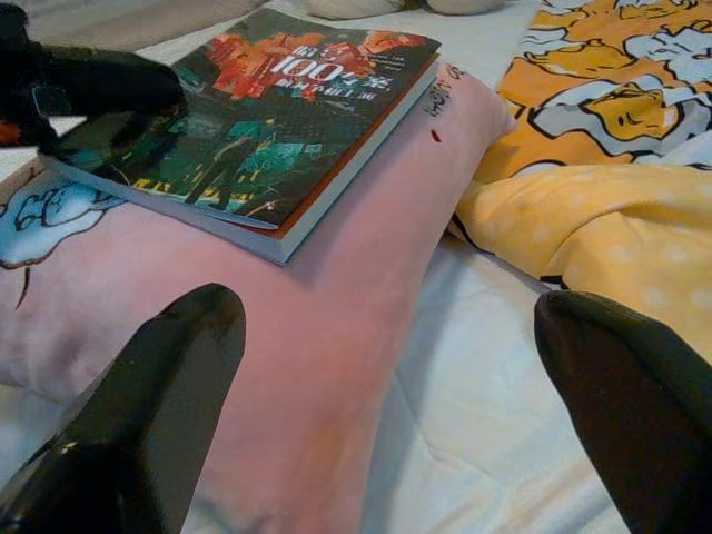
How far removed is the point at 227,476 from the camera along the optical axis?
0.531ft

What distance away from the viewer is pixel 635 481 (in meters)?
0.071

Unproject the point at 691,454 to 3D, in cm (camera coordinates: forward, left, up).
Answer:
(6.0, -4.5, -2.5)

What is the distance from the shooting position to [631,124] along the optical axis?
44.8cm

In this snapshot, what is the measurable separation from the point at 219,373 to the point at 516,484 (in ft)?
0.576

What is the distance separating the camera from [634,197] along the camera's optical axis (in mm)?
254

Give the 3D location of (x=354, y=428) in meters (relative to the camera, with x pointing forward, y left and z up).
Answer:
(0.185, -0.001, -0.067)

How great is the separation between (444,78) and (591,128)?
185mm

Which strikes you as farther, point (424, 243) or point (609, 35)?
point (609, 35)

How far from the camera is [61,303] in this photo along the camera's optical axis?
0.185 metres

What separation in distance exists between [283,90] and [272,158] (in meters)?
0.070

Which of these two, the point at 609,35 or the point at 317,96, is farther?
the point at 609,35

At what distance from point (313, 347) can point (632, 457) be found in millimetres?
125

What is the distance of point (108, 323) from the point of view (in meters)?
0.176

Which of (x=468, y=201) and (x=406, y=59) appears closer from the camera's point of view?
(x=406, y=59)

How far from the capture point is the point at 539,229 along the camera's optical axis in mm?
280

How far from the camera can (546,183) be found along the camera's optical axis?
299mm

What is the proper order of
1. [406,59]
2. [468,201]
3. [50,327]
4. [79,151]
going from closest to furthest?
[50,327] → [79,151] → [406,59] → [468,201]

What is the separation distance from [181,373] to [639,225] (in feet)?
0.842

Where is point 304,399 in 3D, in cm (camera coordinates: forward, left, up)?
(17.3, 1.9, -5.2)

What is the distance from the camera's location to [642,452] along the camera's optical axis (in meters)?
0.069

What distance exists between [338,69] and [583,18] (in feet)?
2.421

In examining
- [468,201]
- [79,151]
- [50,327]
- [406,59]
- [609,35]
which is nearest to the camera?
[50,327]
